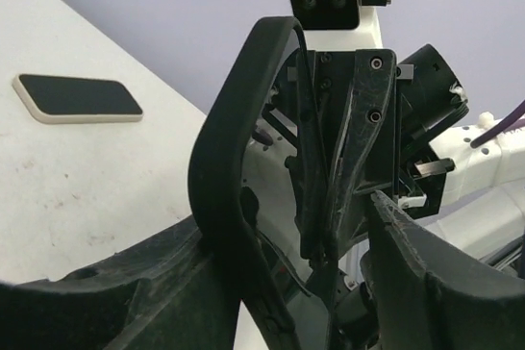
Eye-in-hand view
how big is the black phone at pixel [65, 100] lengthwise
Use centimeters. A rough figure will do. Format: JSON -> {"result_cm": 15}
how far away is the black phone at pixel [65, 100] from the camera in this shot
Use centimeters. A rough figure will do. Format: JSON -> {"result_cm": 51}
